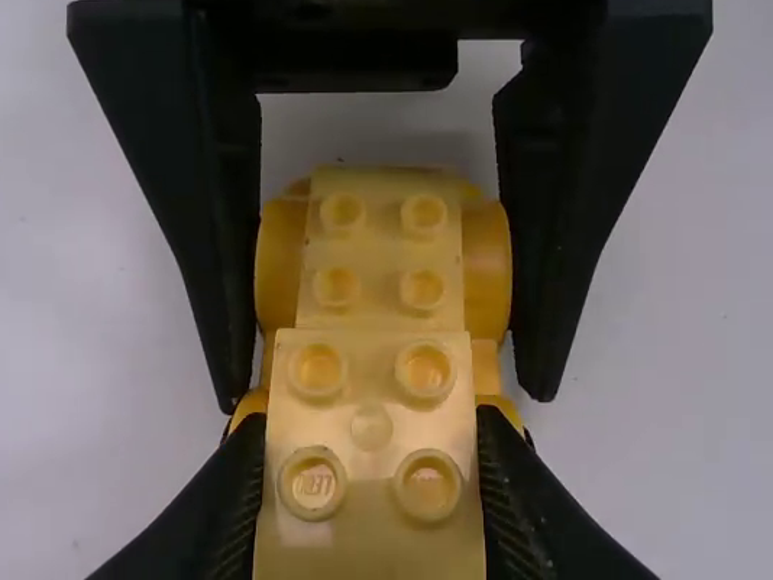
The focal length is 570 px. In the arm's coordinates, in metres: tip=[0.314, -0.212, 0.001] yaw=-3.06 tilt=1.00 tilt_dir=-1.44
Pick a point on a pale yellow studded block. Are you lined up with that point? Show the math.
Pale yellow studded block: pixel (369, 428)
Going straight down, the gripper lands at: (371, 443)
Gap right in the picture: about 0.001 m
Gap up in the picture: about 0.000 m
Picture right, in the arm's axes = (cos(yaw), sin(yaw)) = (cos(-3.06), sin(-3.06)) = (-0.997, -0.082)
Picture up, in the arm's axes = (-sin(yaw), cos(yaw)) = (0.082, -0.997)
Move = gap right * picture right + gap up * picture up = 0.001 * (-0.997, -0.082) + 0.000 * (0.082, -0.997) = (-0.001, 0.000) m
New position = tip + move = (0.314, -0.212) + (-0.001, 0.000) = (0.313, -0.212) m
Distance to move = sqrt((-0.001)^2 + 0.000^2) = 0.001 m
Lined up (within 0.02 m)? 0.001 < 0.02, so yes
